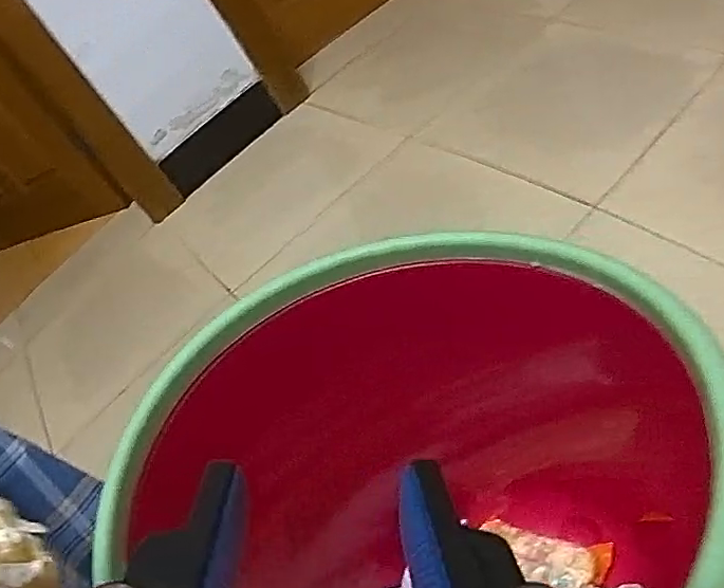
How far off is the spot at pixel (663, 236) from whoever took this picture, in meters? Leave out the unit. 0.882
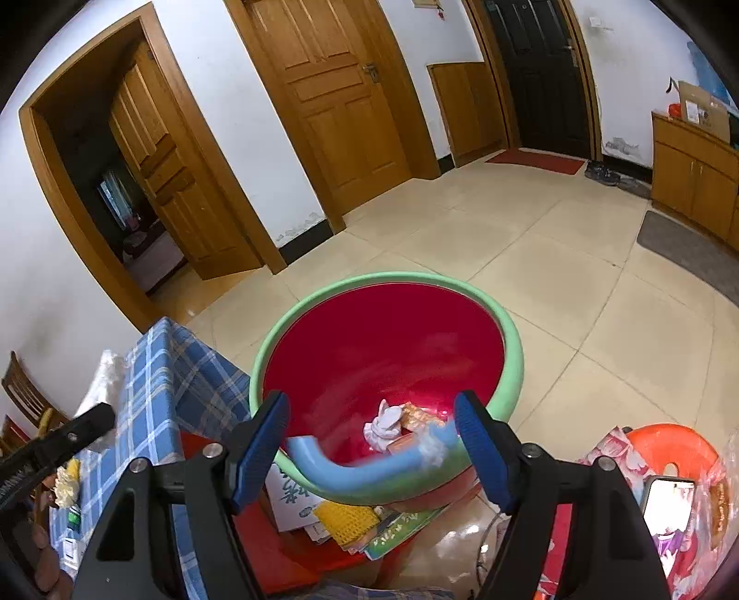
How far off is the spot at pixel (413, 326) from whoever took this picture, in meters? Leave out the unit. 0.343
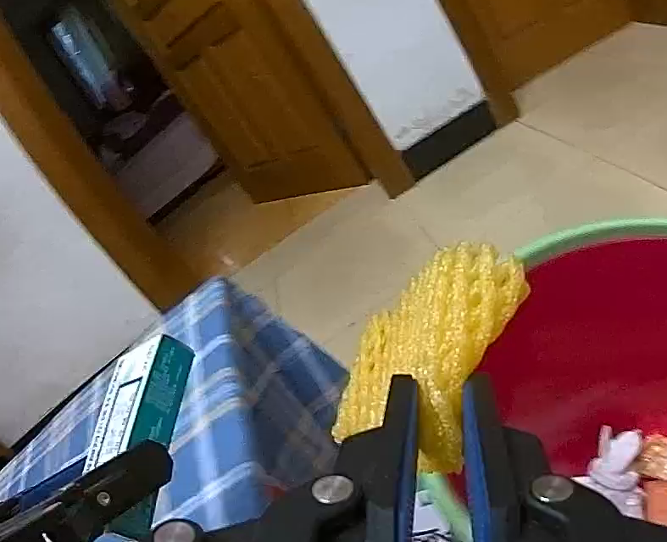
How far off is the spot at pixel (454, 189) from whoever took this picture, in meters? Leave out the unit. 1.546
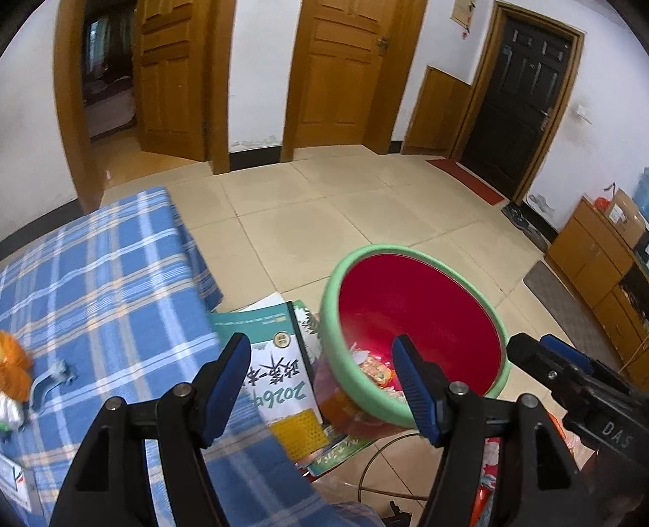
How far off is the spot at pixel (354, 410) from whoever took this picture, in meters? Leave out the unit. 0.269
